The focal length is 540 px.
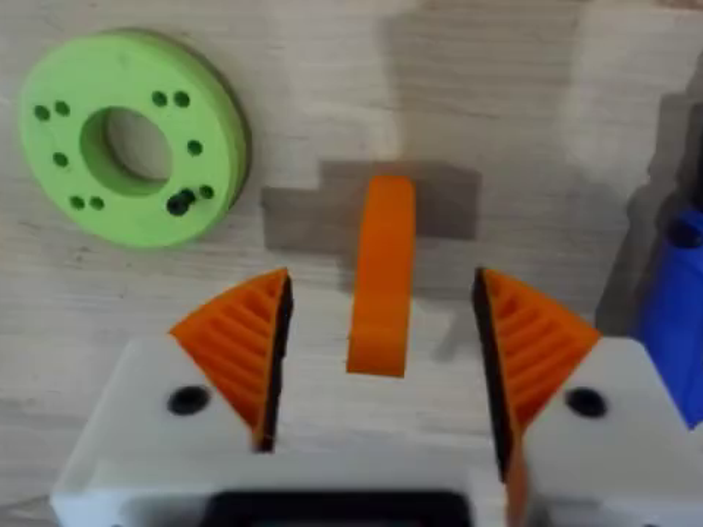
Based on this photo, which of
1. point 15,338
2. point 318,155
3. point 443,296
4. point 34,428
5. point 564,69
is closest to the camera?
point 564,69

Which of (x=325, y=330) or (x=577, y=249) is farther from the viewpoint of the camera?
(x=325, y=330)

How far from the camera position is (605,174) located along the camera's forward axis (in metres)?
0.226

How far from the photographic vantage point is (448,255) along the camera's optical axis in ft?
0.825

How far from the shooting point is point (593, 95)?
211 mm

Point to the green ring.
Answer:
(135,138)

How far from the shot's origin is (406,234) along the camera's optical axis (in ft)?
0.613

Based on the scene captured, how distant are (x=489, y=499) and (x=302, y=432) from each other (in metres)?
0.125

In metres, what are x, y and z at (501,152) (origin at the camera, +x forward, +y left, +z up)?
(0.226, -0.064, 0.047)

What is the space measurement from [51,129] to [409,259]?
15.3cm

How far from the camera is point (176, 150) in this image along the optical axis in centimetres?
21.7

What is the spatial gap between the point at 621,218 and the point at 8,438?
1.211 feet

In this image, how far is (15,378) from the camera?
31.3cm

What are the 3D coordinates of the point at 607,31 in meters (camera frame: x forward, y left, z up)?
(0.199, -0.098, 0.089)

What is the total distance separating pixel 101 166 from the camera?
232 millimetres

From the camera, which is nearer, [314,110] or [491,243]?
[314,110]

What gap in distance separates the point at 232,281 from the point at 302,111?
9.3cm

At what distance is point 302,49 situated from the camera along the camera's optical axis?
0.698 ft
